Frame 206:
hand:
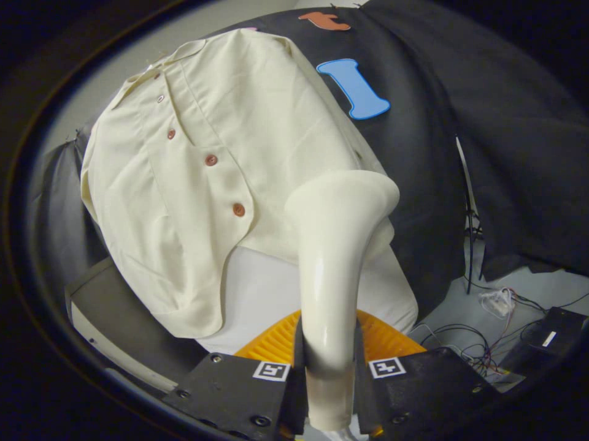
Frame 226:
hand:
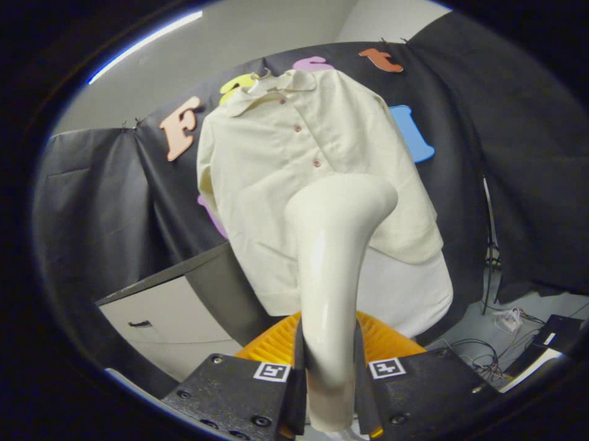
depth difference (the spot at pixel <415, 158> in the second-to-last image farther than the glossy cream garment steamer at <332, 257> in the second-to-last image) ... 436 millimetres
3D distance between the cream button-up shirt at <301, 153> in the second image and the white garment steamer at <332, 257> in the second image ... 307 millimetres
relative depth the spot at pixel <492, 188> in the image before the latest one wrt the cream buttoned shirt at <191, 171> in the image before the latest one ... 331 millimetres
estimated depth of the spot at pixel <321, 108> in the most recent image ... 373 millimetres
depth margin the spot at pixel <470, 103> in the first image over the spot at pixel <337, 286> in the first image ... 285 millimetres
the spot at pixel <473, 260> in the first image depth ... 901 millimetres
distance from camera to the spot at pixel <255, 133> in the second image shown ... 380 millimetres
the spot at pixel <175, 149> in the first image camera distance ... 201 millimetres
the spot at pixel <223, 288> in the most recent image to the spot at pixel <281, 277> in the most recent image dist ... 110 millimetres
